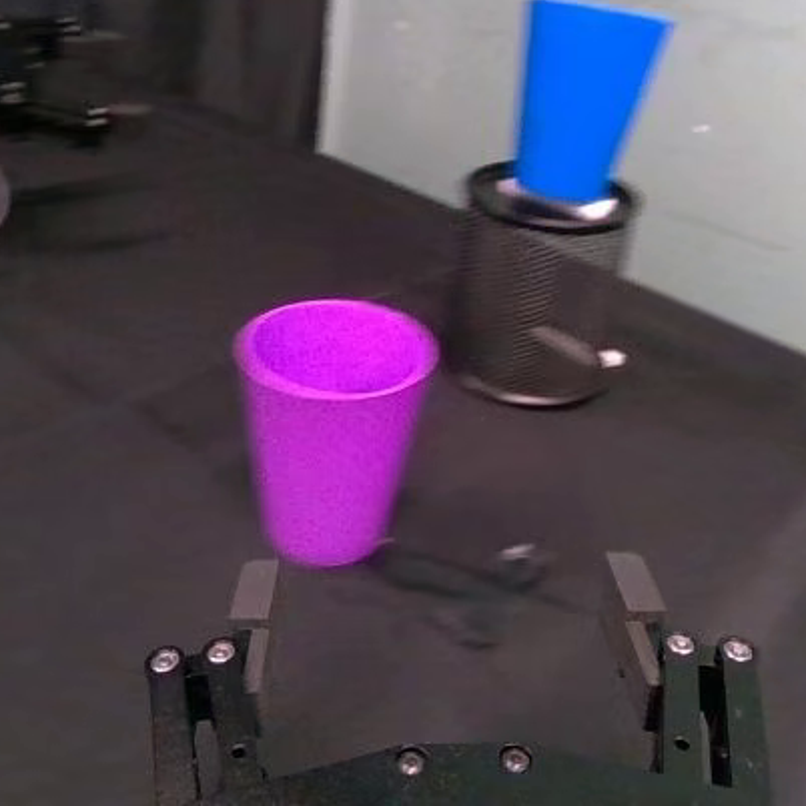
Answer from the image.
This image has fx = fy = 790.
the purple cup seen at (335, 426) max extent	4 inches
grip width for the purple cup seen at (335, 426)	2 inches
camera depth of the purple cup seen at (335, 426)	10 inches
